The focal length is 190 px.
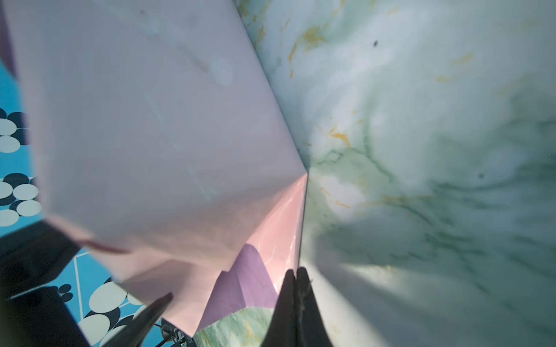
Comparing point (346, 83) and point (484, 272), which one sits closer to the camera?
point (484, 272)

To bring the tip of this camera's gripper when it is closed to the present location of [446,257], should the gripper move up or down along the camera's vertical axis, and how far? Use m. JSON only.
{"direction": "up", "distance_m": 0.025}

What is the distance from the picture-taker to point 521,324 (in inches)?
1.94

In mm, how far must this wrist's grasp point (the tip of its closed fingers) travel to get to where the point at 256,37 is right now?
123

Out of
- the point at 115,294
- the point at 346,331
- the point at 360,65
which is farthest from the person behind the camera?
the point at 115,294

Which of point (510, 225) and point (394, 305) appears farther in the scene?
point (394, 305)

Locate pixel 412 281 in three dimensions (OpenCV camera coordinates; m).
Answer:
(0.041, 0.037, 0.067)

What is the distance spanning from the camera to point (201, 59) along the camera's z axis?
7.7cm

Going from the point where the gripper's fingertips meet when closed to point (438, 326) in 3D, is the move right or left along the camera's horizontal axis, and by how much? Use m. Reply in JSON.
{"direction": "right", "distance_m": 0.048}

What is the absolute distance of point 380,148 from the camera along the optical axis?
0.225 feet

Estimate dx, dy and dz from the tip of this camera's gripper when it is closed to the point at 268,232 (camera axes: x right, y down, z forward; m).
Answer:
(-0.014, -0.015, 0.019)

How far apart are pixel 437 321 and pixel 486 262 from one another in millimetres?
26

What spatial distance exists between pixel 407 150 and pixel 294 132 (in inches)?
2.05

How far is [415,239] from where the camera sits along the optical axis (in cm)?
6.5

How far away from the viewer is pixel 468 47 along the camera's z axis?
1.94 inches

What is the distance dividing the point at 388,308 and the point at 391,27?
9.4 cm

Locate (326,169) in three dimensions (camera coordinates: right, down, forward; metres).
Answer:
(0.015, 0.000, 0.087)

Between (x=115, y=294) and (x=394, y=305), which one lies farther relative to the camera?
(x=115, y=294)

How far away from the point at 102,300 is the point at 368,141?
817 millimetres

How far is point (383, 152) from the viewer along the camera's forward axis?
68mm

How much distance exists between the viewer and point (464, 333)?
5.8 cm

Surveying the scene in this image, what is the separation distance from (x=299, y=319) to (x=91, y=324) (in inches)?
31.74

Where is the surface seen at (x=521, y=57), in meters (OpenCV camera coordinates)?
(0.051, -0.023, 0.043)

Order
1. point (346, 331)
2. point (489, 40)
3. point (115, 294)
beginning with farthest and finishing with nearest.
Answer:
point (115, 294) > point (346, 331) > point (489, 40)

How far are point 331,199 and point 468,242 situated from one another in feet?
0.15

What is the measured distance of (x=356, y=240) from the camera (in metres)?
0.08

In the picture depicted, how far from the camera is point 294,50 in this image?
9.1cm
